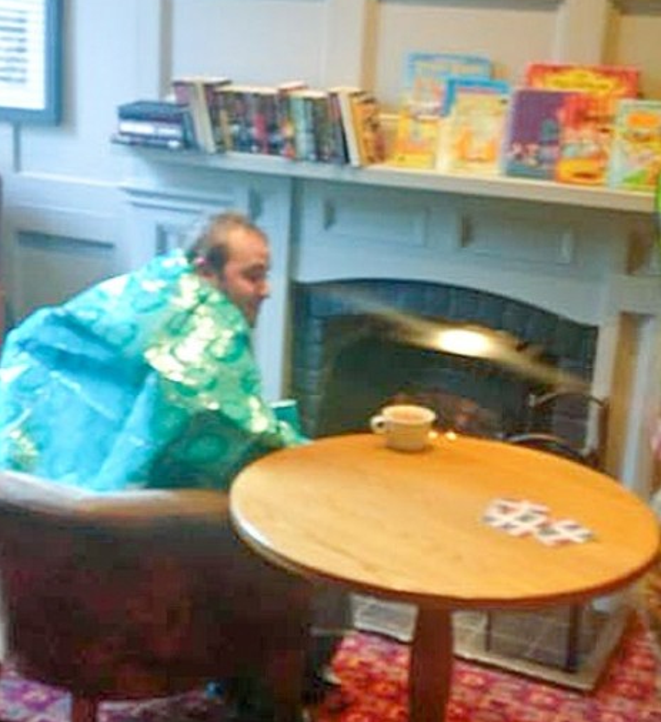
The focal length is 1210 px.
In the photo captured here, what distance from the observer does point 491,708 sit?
2571mm

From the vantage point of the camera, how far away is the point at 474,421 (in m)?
3.47

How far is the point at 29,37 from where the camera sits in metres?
3.89

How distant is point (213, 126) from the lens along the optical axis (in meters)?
3.28

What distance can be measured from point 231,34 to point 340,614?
1.72m

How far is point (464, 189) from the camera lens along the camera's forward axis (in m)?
3.00

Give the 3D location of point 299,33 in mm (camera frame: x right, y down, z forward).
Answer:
(-85, -895, 3323)

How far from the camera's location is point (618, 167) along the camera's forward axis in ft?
9.36

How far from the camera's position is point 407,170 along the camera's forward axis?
10.1 feet

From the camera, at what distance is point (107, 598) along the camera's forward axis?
2.03 meters

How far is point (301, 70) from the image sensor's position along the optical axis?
333 cm

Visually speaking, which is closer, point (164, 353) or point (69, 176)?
point (164, 353)

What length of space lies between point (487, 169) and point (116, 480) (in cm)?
144

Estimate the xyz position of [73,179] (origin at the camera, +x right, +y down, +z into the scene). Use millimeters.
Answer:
(-827, -586, 3925)

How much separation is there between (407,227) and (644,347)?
707 mm

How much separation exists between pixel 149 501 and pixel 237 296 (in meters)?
0.52

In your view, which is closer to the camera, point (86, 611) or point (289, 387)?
point (86, 611)

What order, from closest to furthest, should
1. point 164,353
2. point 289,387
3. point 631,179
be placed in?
point 164,353
point 631,179
point 289,387

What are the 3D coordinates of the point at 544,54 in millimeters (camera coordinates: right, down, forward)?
(538, -768, 3035)

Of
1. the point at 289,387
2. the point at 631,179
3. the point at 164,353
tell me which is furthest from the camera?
the point at 289,387

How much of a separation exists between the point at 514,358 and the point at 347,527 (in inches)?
62.9

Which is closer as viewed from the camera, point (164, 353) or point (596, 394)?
point (164, 353)

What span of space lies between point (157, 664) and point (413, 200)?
1.56m
